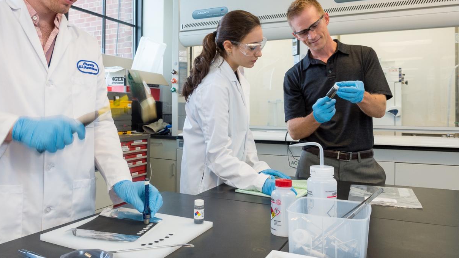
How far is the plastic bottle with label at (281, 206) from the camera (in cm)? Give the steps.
Endpoints: (288, 178), (275, 235)
True size: about 15.4 cm
Apparent size = sqrt((288 - 275)^2 + (235 - 178)^2) = 58 px
Focal length: about 350 px
Distance = focal length * true size / apparent size = 350 * 15.4 / 58 = 92.9 cm
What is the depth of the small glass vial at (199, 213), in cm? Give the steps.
Endpoints: (198, 199), (198, 224)
True size: about 6.8 cm
Apparent size = 224 - 199 = 25 px
Distance = focal length * true size / apparent size = 350 * 6.8 / 25 = 95.2 cm
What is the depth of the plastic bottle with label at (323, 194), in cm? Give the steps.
Endpoints: (322, 165), (321, 215)
True size: about 13.9 cm
Apparent size = sqrt((322 - 321)^2 + (215 - 165)^2) = 50 px
Distance = focal length * true size / apparent size = 350 * 13.9 / 50 = 97.3 cm
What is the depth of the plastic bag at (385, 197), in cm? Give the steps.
Endpoints: (349, 193), (418, 199)
True size: about 26.0 cm
Apparent size = sqrt((418 - 349)^2 + (199 - 193)^2) = 69 px
Distance = focal length * true size / apparent size = 350 * 26.0 / 69 = 131.9 cm
